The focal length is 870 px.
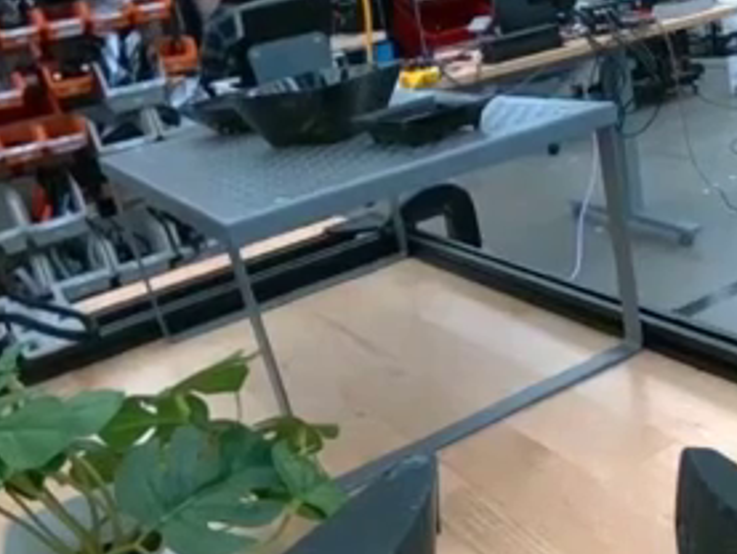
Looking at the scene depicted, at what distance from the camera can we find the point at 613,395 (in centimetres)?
48.1

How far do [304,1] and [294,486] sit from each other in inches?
83.92

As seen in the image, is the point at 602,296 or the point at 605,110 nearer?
the point at 605,110

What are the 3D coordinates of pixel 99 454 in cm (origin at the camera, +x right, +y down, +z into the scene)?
(-9.5, 6.4, 31.7)

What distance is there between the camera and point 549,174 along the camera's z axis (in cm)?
357.6

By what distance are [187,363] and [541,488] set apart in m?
0.346

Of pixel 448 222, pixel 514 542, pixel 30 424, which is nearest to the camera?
pixel 30 424

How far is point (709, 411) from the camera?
1.439 feet

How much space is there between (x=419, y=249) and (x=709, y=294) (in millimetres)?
2074

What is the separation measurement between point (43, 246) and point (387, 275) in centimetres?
165.3

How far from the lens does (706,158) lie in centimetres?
392.0

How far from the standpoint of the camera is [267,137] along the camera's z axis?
55.7 centimetres

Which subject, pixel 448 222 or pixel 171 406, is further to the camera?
pixel 448 222

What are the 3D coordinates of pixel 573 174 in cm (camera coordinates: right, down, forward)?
(86.7, -42.7, 356.8)

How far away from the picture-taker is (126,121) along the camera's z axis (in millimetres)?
2207

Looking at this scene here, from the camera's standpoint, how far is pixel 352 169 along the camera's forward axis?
0.452 metres

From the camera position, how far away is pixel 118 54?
7.116 feet

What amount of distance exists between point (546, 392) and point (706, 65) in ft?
15.190

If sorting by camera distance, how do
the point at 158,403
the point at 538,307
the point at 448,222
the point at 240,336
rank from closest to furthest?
1. the point at 158,403
2. the point at 538,307
3. the point at 240,336
4. the point at 448,222

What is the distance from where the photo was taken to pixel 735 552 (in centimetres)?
8.0

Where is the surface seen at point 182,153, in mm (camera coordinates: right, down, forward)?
(-124, -83, 612)

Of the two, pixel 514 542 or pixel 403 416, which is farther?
pixel 403 416

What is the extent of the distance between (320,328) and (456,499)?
0.920ft
